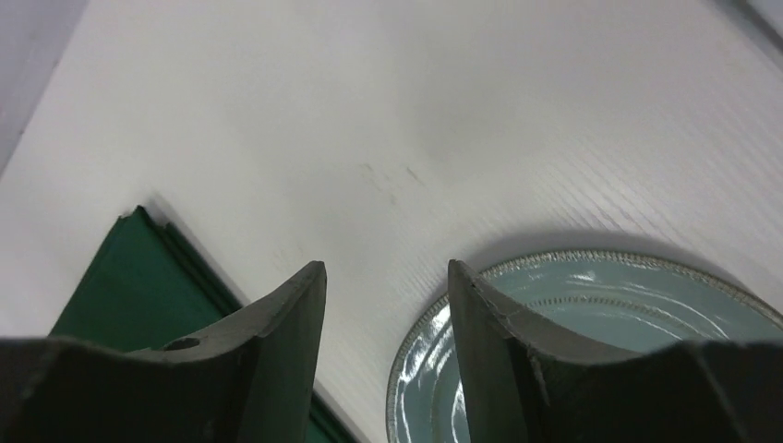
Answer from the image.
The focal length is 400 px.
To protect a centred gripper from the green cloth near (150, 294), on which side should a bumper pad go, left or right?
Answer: left
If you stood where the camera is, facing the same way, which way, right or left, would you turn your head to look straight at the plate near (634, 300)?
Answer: right
